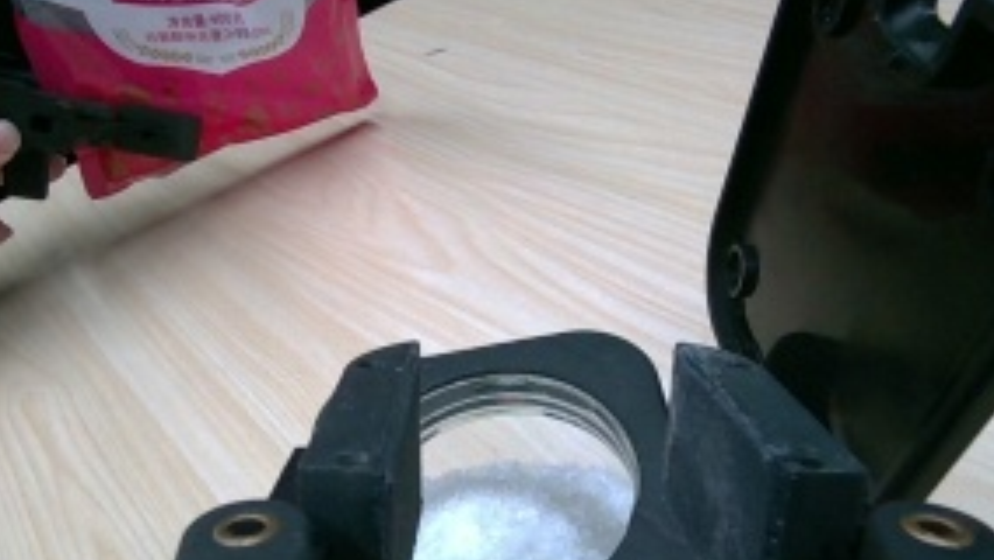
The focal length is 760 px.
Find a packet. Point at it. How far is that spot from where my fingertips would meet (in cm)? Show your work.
Where the fingertips would meet: pixel (542, 401), depth: about 11.2 cm
Packet: pixel (201, 26), depth: about 33.5 cm
Forward = object depth - fingertip depth = 33.5 - 11.2 = 22.3 cm
Right of the fingertips: about -13.3 cm
Down from the fingertips: about -15.3 cm
Straight-line distance = sqrt(forward^2 + right^2 + down^2) = sqrt(22.3^2 + (-13.3)^2 + (-15.3)^2) = 30.1 cm
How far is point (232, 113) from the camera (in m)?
0.373
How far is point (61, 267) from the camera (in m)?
0.397
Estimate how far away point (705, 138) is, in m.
0.363
